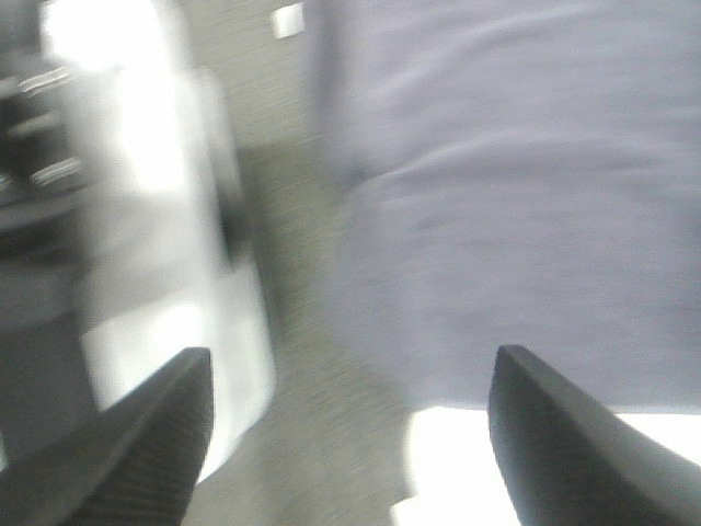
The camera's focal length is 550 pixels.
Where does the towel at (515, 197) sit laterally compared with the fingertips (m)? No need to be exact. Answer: Best guess: 0.11 metres right.
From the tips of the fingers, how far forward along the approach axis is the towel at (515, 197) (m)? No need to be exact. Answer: Around 0.22 metres to go.
